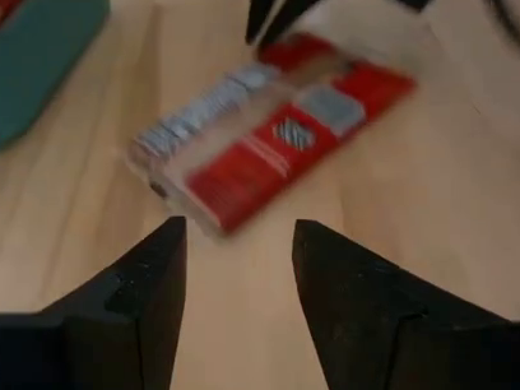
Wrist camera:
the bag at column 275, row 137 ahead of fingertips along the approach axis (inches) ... 5.8
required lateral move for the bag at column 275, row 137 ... right
